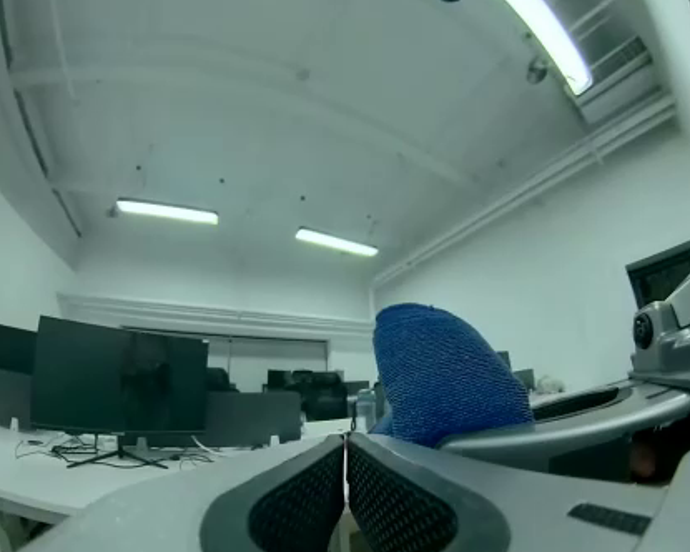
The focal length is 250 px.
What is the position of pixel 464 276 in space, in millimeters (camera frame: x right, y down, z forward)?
(1661, -16, 3342)

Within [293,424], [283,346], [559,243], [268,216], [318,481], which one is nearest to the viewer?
[318,481]

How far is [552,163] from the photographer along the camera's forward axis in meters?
2.114

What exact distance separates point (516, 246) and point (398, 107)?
204.7 cm

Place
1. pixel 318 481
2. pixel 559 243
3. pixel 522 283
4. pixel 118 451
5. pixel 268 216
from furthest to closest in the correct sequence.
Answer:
pixel 268 216, pixel 522 283, pixel 559 243, pixel 118 451, pixel 318 481

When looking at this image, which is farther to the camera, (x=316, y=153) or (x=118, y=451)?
(x=316, y=153)

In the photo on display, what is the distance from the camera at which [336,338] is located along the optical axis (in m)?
4.581

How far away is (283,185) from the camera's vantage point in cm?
313.8

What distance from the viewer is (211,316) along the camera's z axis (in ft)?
11.174

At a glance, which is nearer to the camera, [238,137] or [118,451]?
[118,451]

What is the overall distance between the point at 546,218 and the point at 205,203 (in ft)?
14.038

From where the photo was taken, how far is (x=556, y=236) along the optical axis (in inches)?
91.22

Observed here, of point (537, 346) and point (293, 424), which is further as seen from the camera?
point (537, 346)

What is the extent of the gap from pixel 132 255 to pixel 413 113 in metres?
4.334

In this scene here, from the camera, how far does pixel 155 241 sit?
353.8cm

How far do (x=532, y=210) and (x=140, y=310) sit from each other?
5217 millimetres

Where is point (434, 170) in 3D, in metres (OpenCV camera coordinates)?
(1.069, -1.285, 2.895)

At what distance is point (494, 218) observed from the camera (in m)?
2.837

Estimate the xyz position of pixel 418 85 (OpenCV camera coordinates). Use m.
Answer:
(0.667, -1.770, 2.049)

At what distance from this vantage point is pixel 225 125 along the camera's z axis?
2.290 meters

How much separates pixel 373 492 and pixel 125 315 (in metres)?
4.445

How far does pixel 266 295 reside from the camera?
161.29 inches

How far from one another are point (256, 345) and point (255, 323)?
1.255 feet
